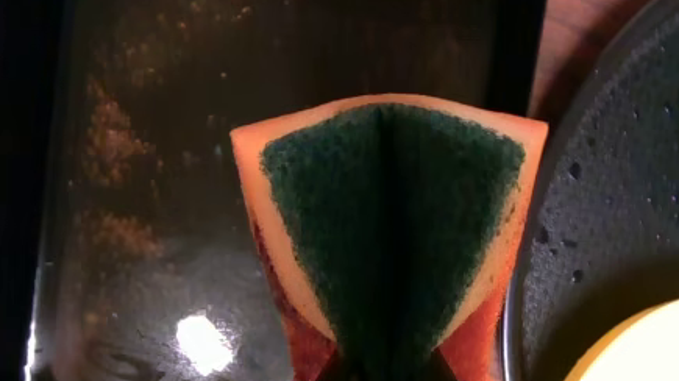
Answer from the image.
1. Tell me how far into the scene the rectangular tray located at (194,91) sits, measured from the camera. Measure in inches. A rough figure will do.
I'd say 8 in.
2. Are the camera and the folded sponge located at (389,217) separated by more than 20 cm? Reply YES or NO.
NO.
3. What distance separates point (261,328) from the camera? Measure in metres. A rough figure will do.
I'd say 0.22 m.
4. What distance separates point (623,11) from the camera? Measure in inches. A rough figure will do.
Approximately 9 in.
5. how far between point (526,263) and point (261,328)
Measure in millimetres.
Roughly 120 mm.
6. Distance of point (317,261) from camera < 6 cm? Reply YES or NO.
NO.
